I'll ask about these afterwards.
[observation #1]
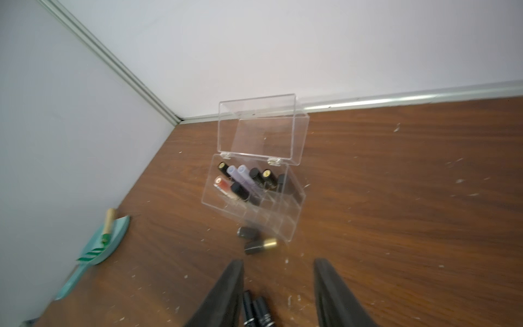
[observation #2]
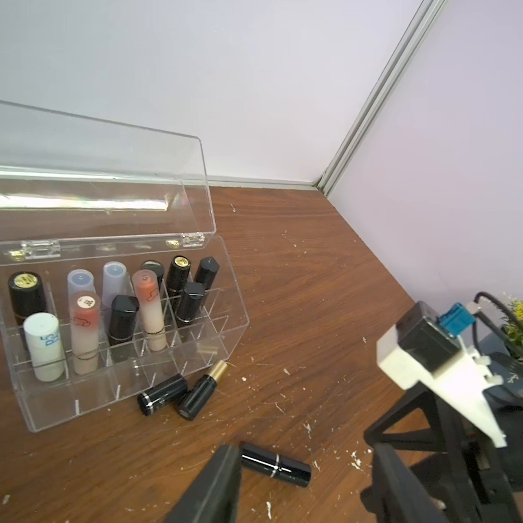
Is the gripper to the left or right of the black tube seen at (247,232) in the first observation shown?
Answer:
Right.
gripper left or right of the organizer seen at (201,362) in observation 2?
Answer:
Right.
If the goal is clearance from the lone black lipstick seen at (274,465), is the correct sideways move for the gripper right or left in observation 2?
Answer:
Right.
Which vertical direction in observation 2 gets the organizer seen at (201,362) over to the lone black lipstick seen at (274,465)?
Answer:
Down.
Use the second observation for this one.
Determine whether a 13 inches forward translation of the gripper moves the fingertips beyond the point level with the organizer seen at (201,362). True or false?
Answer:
True.
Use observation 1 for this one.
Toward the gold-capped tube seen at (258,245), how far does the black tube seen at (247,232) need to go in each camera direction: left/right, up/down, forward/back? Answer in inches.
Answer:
0.9 inches right / 0.5 inches down / 1.2 inches back.
